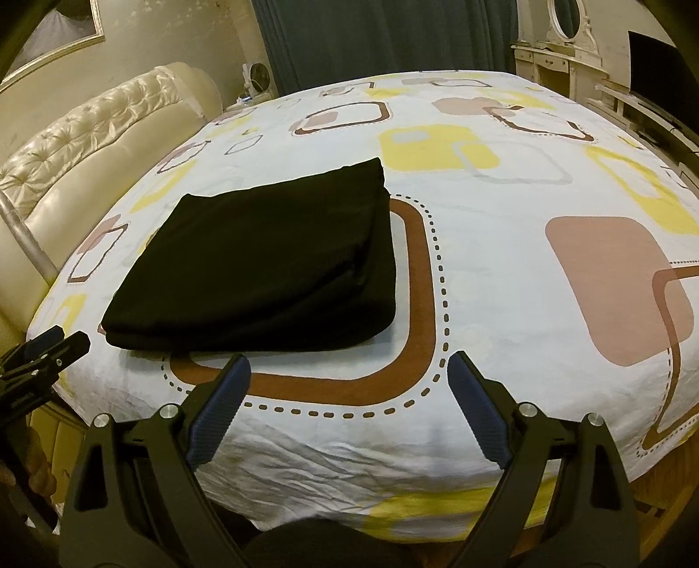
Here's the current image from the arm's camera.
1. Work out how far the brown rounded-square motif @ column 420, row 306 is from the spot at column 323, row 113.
~673 millimetres
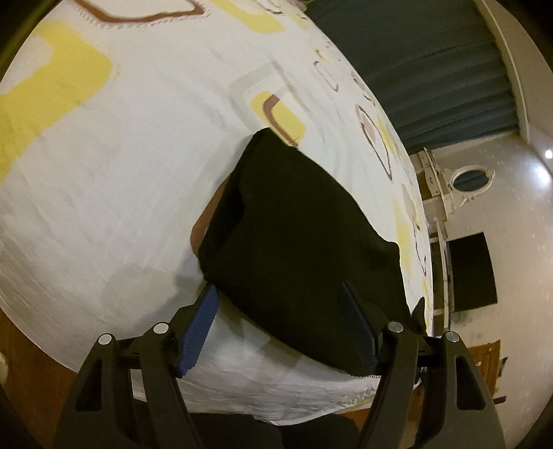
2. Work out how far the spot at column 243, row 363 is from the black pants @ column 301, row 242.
~114 millimetres
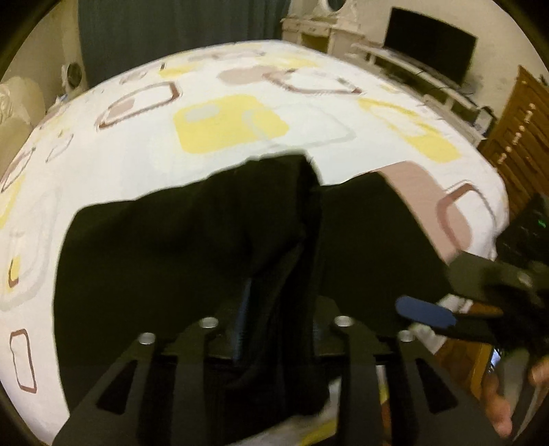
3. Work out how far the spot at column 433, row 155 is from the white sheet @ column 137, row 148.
~529 millimetres
